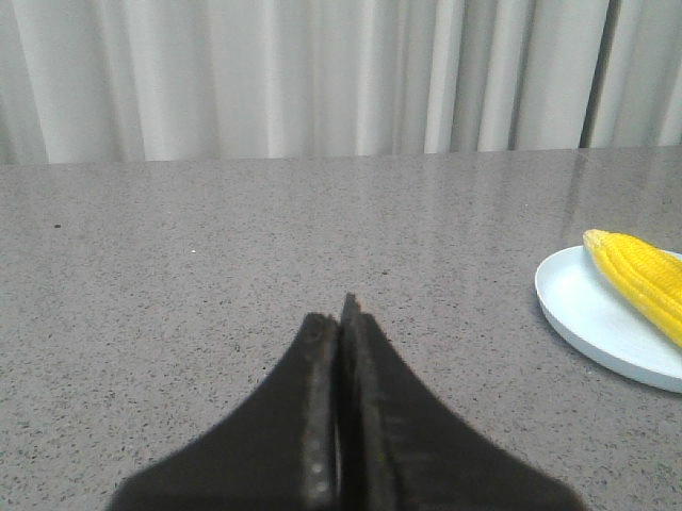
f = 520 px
(1) Camera distance of the spot at pixel <372, 306>, in inches? Roughly is fine.
Solution: 17
(2) Camera distance of the spot at pixel <238, 382>, in inches? Roughly is fine.
Solution: 14
(3) Camera distance of the spot at pixel <216, 368>, in inches? Roughly is fine.
Solution: 14
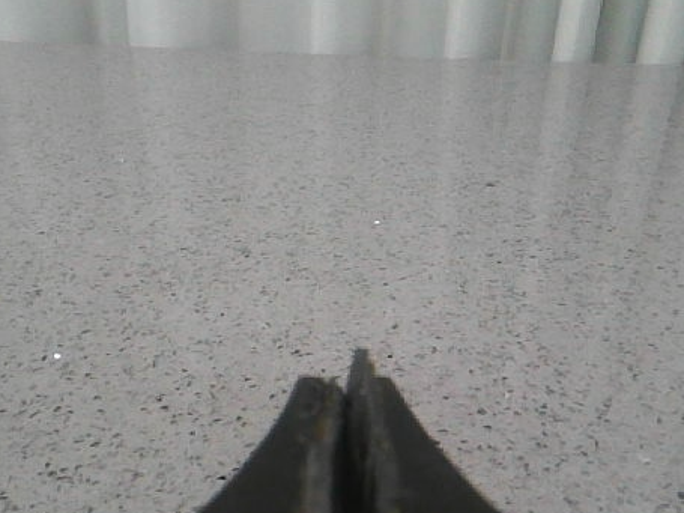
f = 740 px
(4) Camera distance of the spot at pixel <155, 218>, in inches? Roughly is fine.
Solution: 14
(5) Camera distance of the spot at pixel <181, 18>, in inches? Roughly is fine.
Solution: 28
(6) Camera distance of the spot at pixel <656, 227>, in inches? Roughly is fine.
Solution: 14
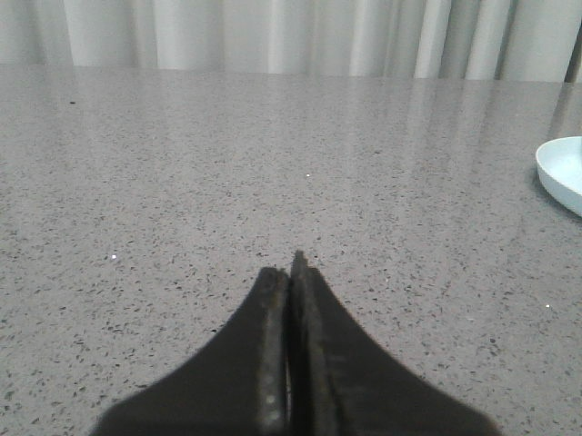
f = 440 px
(7) Camera distance of the spot at pixel <85, 19>, in inches? Roughly is fine.
Solution: 27
(8) Camera distance of the spot at pixel <151, 201>, in inches? Roughly is fine.
Solution: 12
(9) Camera distance of the spot at pixel <464, 241>, in inches? Roughly is fine.
Solution: 11
